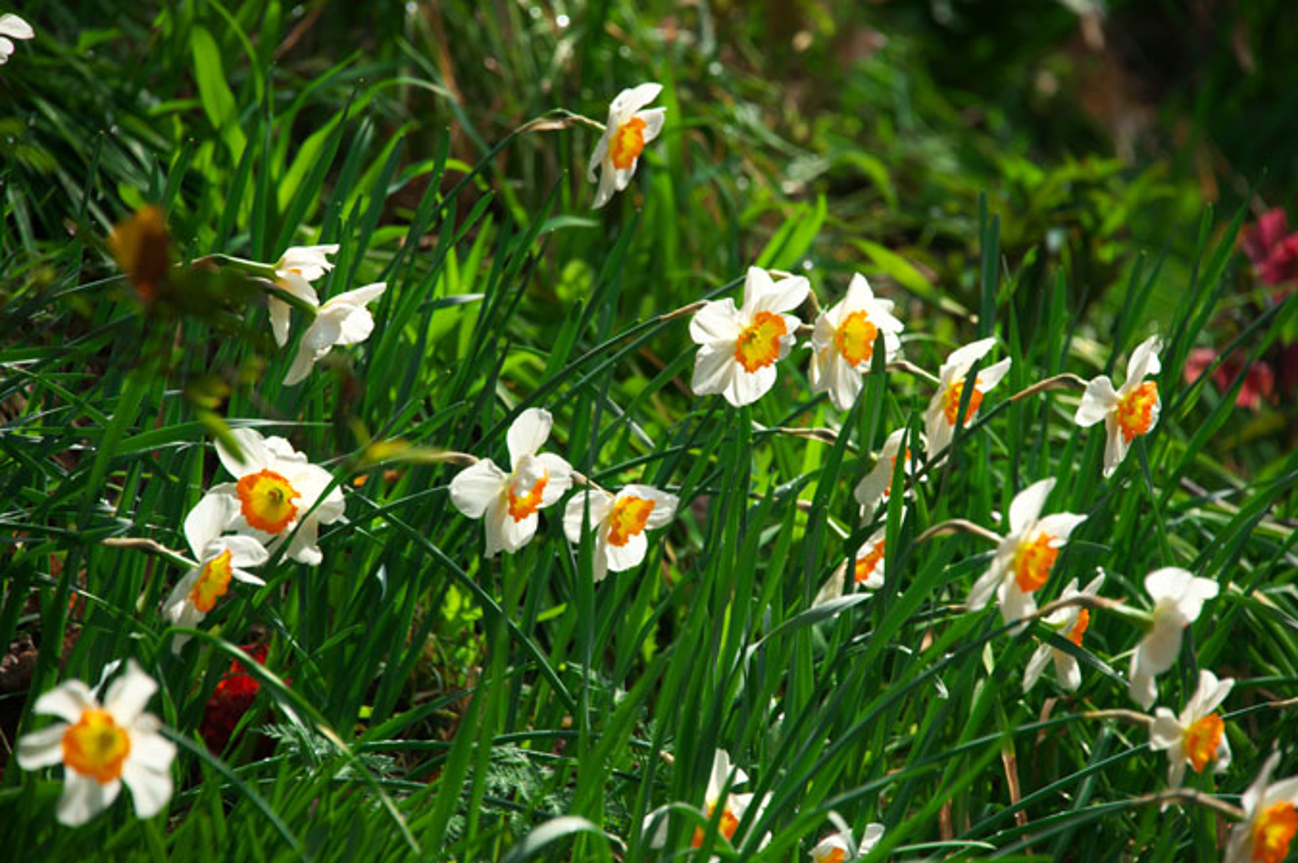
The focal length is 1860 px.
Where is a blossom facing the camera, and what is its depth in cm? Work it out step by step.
Position in the image: (102, 746)
Opposite edges: (41, 696), (166, 800)
Size in the image = √((166 - 41)² + (800 - 696)²) = 163 px
Real size ≈ 7.3 cm
Distance = focal length × real size / size in the image = 1860 × 7.3 / 163 = 83.3 cm
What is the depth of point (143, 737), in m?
0.840
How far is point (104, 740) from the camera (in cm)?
83.7
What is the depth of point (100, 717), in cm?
83.7
